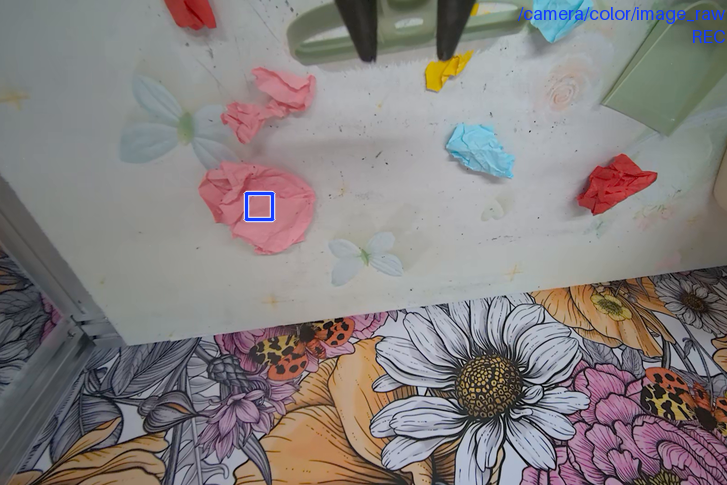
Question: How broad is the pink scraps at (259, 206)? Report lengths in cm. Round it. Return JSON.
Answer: {"answer_cm": 8}

